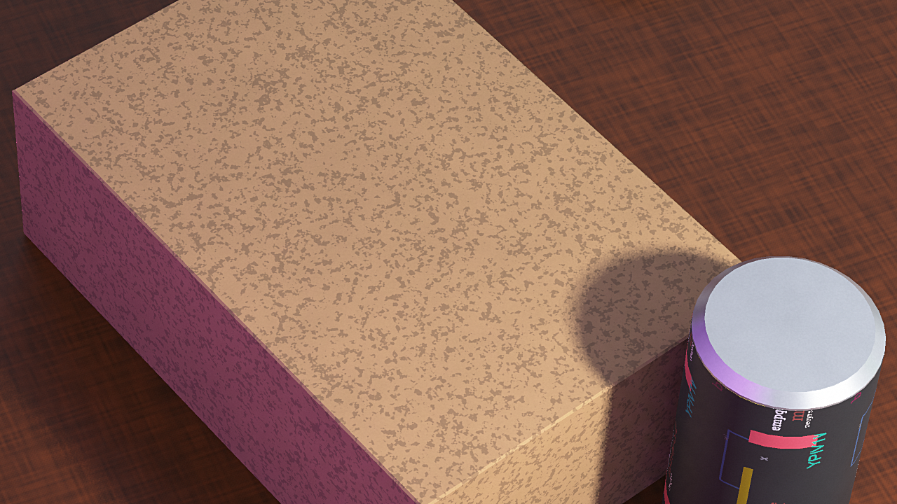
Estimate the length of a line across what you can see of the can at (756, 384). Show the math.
Real size: about 6.5 cm
Opposite edges: (682, 372), (872, 403)
Size in the image = sqrt((872 - 682)^2 + (403 - 372)^2) = 193 px
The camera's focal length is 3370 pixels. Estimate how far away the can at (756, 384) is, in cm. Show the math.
Depth = focal length * real size / size in the image = 3370 * 6.5 / 193 = 113.5 cm
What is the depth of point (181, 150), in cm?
122.7
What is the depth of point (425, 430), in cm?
115.1
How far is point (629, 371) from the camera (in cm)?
117.1
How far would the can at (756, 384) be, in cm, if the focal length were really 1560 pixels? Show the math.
Depth = focal length * real size / size in the image = 1560 * 6.5 / 193 = 52.5 cm
